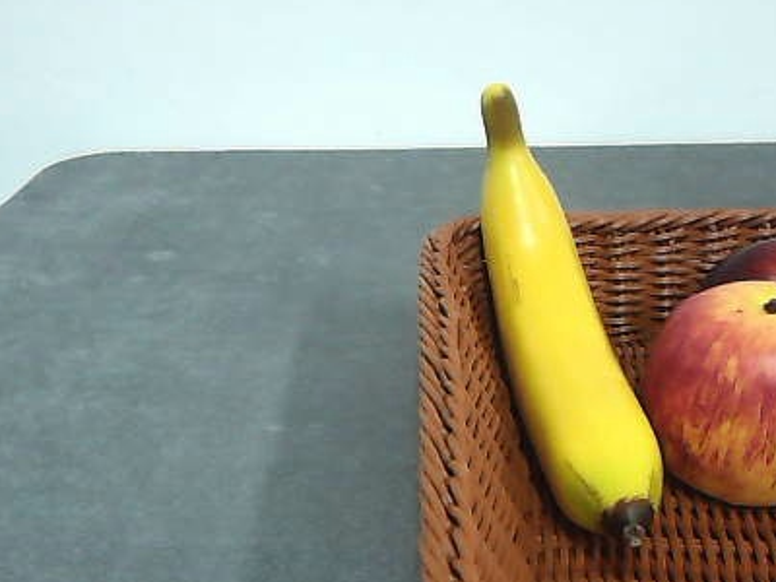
Operator: How wide does the hand have to open to take the yellow banana? (Unit: metres) Digits only.
Robot: 0.037
Operator: How far apart, point to point, are the yellow banana @ x=559, y=352 and the red-orange apple @ x=757, y=390? (Unit: metres) Digits only.
Robot: 0.068
Operator: How far off is the red-orange apple from whoever took this picture? (Unit: metres) Digits only.
Robot: 0.275
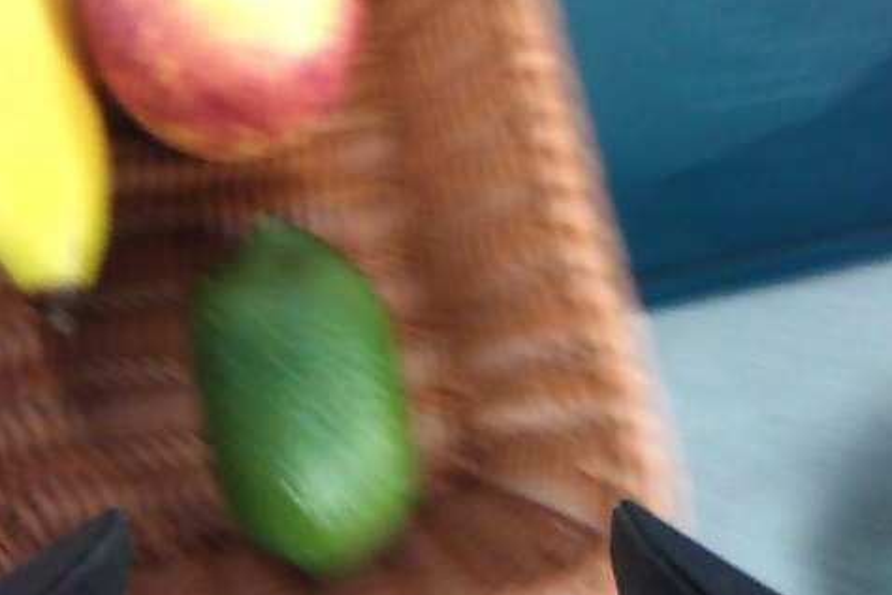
Operator: How wide does the hand have to open to take the avocado? (Unit: metres) Digits only.
Robot: 0.050
Operator: How far apart, point to point, are the basket @ x=510, y=345 and the apple @ x=223, y=6? (Unit: metres) Digits only.
Robot: 0.115
Operator: How far off is the basket from whoever took this picture? (Unit: metres) Digits only.
Robot: 0.239
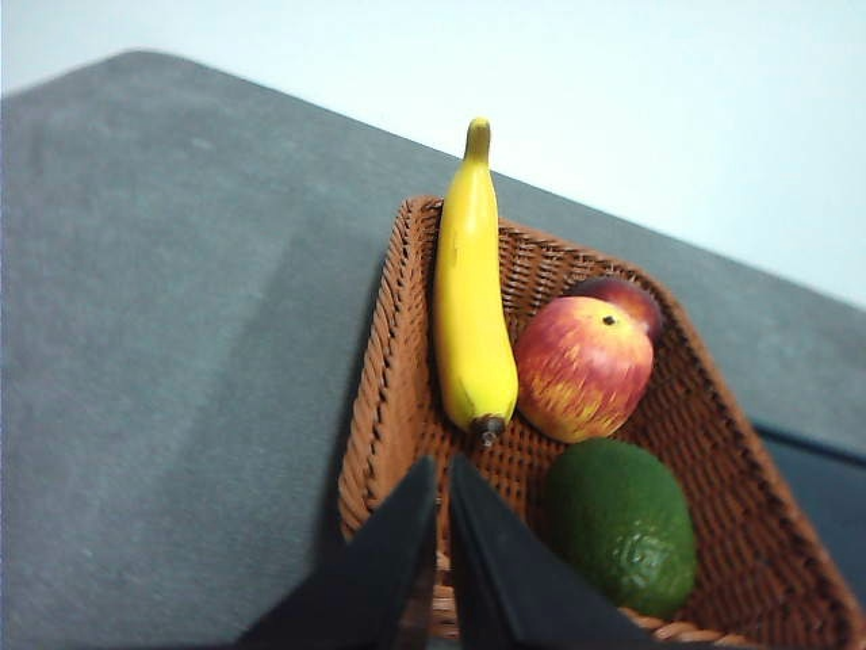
Operator: How wide does the hand have to open to take the red-orange apple? (Unit: metres) Digits only.
Robot: 0.075
Operator: How far apart, point to point, are the red-orange apple @ x=586, y=370 and the yellow banana @ x=471, y=283? (Unit: metres) Digits only.
Robot: 0.081
Operator: How far off is the yellow banana from whoever took this picture? (Unit: metres) Digits only.
Robot: 0.338
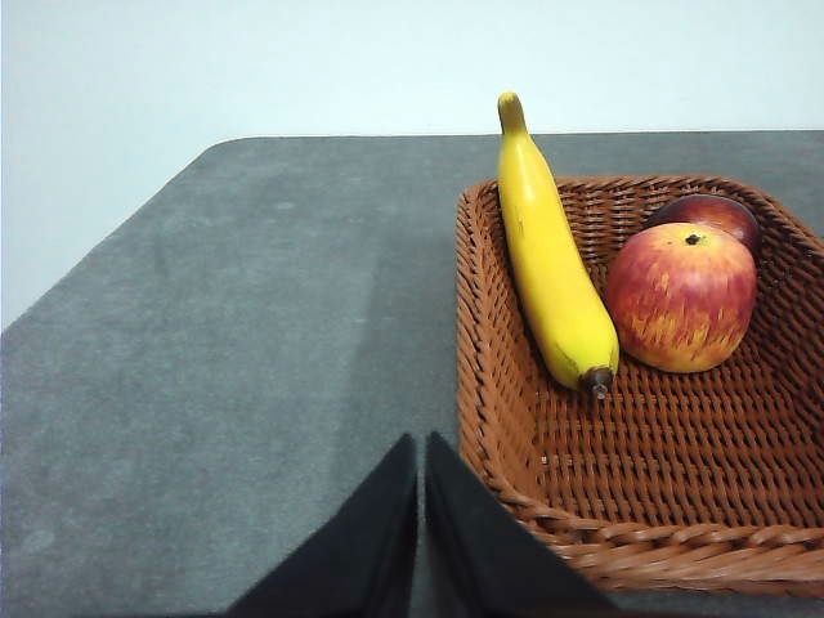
Operator: How far apart, point to point, are the yellow banana @ x=554, y=272 and the wicker basket @ x=514, y=489? (Unit: metres) Digits only.
Robot: 0.155
Operator: How far off is the wicker basket from whoever took this picture? (Unit: metres) Digits only.
Robot: 0.185
